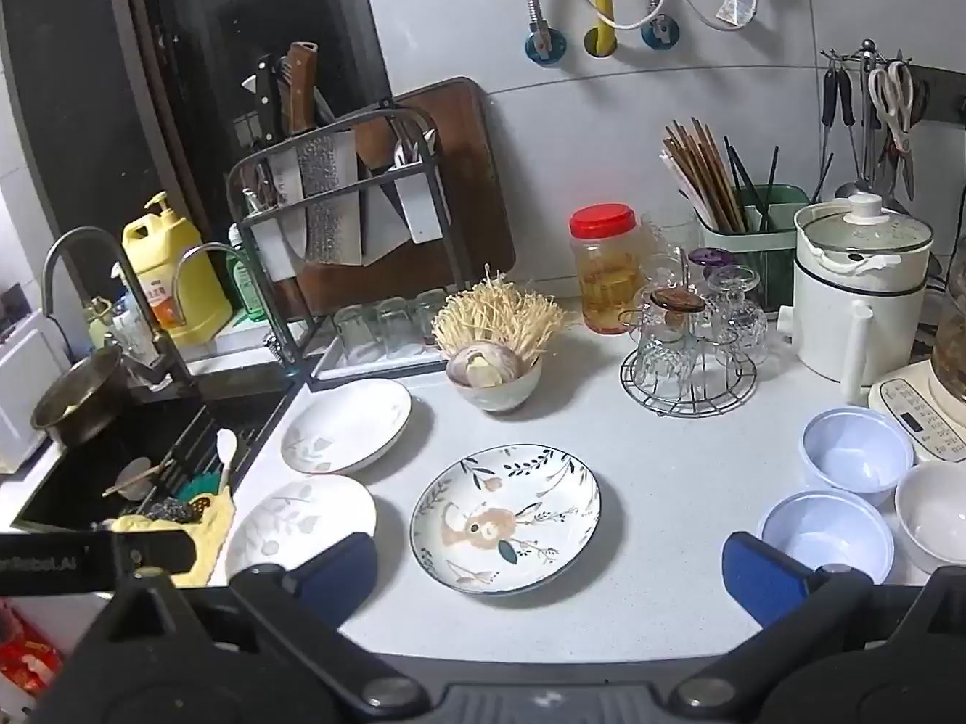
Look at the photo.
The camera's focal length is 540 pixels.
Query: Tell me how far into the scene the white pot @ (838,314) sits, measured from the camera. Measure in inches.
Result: Around 20.8 in.
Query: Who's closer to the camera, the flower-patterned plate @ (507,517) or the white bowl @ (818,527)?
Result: The white bowl.
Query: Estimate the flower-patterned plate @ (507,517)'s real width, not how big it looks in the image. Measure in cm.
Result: It measures about 17.9 cm.
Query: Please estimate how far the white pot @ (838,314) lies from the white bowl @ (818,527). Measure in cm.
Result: I'd say 24.7 cm.
